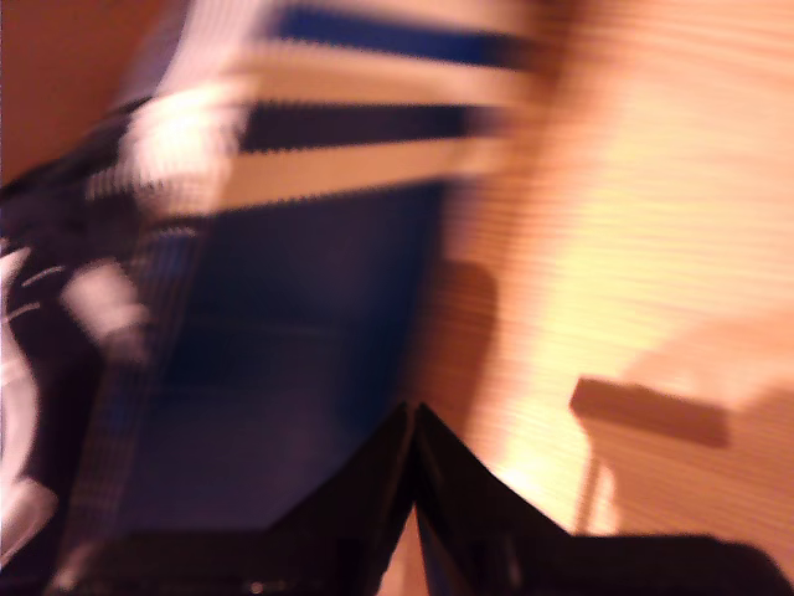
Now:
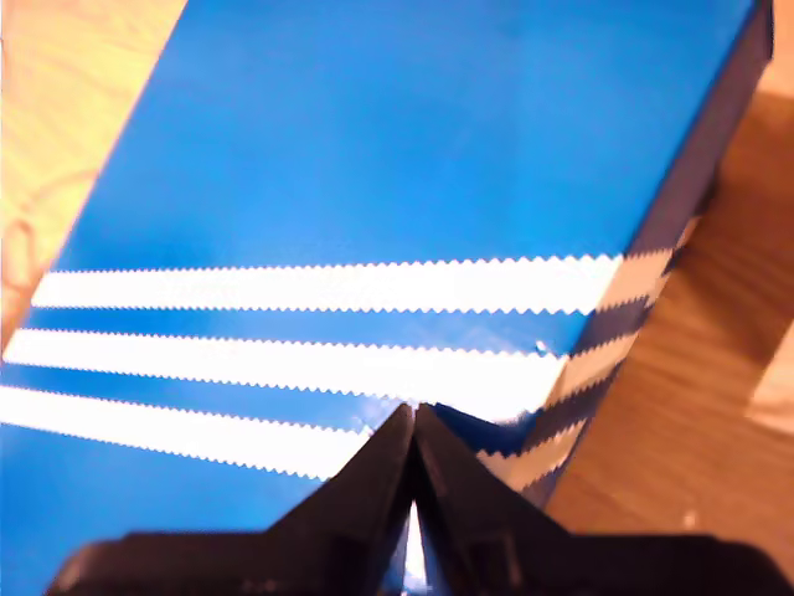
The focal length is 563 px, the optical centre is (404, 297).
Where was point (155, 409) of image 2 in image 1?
out of view
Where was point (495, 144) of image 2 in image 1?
out of view
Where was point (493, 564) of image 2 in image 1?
on the gripper
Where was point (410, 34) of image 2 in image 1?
out of view
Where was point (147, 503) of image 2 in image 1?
out of view
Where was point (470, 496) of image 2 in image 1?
on the gripper
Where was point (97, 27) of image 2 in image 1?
out of view
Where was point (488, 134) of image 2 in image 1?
out of view
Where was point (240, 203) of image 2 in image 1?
out of view
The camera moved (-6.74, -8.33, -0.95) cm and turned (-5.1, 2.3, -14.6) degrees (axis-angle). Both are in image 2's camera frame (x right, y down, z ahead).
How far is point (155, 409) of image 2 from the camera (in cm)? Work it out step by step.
Same point in image 1: out of view, so can't triangulate
Estimated depth ≈ 17.8 cm
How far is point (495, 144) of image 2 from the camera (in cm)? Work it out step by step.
Same point in image 1: out of view, so can't triangulate
Estimated depth ≈ 14.4 cm
